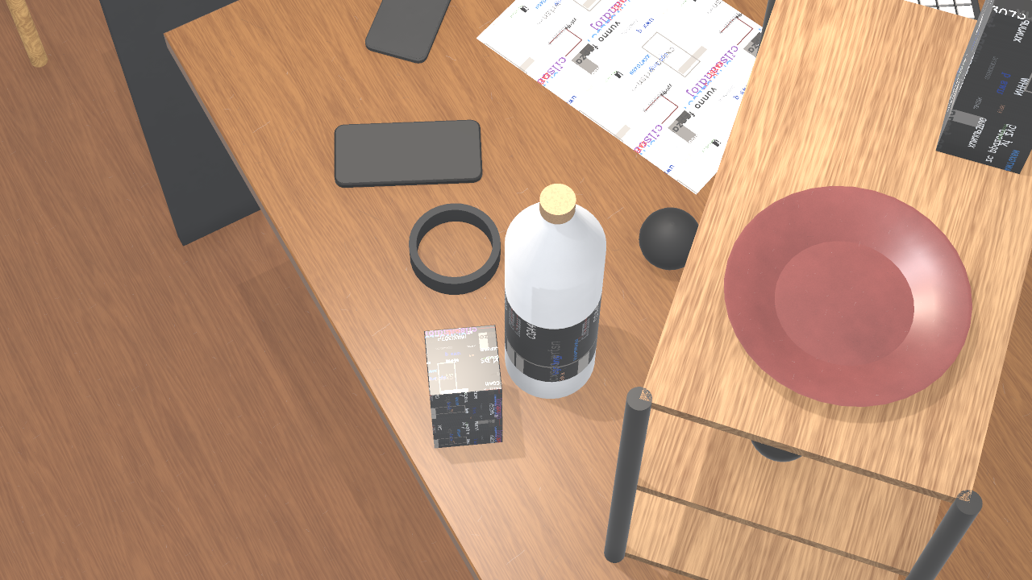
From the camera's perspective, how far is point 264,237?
286.5 centimetres

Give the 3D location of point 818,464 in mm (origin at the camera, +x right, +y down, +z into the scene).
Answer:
(255, 147, 1544)

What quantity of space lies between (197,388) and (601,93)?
1055 millimetres

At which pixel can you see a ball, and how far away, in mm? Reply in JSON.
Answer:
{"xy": [667, 238], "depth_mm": 1785}

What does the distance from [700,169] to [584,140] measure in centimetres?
12.3

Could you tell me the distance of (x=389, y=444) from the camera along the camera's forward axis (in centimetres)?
270.8

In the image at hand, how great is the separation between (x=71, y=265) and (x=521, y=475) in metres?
1.322

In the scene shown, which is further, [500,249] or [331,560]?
[331,560]

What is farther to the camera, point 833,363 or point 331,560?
point 331,560

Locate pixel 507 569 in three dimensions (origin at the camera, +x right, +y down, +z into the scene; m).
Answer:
(-0.008, 0.259, 1.693)

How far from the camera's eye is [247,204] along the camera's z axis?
2854 mm

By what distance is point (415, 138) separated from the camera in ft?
6.216

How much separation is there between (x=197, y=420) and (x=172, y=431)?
41 mm

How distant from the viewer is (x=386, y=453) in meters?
2.701

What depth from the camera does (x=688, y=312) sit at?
1415mm

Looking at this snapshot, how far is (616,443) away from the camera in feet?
5.743

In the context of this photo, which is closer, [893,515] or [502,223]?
[893,515]

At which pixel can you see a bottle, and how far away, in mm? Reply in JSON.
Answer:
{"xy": [552, 294], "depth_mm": 1572}

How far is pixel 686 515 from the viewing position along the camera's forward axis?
170.6 cm
